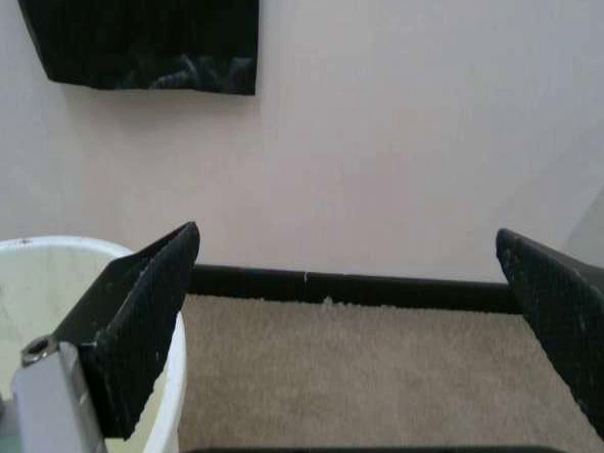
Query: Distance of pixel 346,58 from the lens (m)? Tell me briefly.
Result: Roughly 0.499 m from the viewpoint.
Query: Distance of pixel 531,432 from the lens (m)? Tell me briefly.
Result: Roughly 0.488 m from the viewpoint.
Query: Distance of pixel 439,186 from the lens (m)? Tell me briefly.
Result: Roughly 0.572 m from the viewpoint.
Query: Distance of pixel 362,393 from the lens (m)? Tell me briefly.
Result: Roughly 0.522 m from the viewpoint.
